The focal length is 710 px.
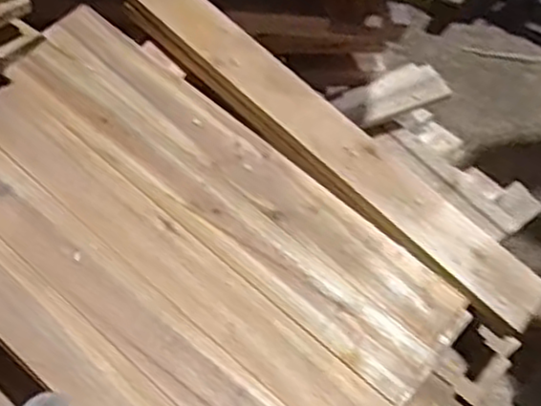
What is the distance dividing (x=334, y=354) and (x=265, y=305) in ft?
0.234

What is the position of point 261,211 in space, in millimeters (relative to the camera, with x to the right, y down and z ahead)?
(-9, 9, 653)

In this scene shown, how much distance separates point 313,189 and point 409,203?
90 mm

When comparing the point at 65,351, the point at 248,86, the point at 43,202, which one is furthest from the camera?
the point at 248,86

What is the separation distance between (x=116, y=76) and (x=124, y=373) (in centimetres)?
31.2

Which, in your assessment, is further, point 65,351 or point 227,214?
point 227,214

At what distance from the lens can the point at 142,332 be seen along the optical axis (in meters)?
0.577

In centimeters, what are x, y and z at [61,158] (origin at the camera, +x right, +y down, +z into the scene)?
(-19.6, -4.2, 66.0)

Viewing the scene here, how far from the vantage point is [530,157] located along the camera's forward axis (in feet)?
6.108

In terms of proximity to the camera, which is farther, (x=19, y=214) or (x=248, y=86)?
(x=248, y=86)

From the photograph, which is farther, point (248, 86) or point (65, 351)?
point (248, 86)

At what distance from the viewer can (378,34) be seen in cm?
92.9

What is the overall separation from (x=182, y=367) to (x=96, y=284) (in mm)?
104

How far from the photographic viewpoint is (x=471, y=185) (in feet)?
3.488

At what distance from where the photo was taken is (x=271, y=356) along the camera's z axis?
0.582 m

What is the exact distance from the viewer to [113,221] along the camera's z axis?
629 millimetres

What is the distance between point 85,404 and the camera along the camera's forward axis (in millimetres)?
532

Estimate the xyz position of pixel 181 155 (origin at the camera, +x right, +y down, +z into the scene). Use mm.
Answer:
(-85, -44, 673)

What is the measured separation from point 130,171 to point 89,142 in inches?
2.04

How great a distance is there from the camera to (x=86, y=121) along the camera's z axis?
684 mm

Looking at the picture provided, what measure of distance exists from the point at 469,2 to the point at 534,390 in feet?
3.815

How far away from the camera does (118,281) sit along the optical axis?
1.961ft

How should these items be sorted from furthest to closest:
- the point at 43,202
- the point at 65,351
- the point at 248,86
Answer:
the point at 248,86 > the point at 43,202 > the point at 65,351
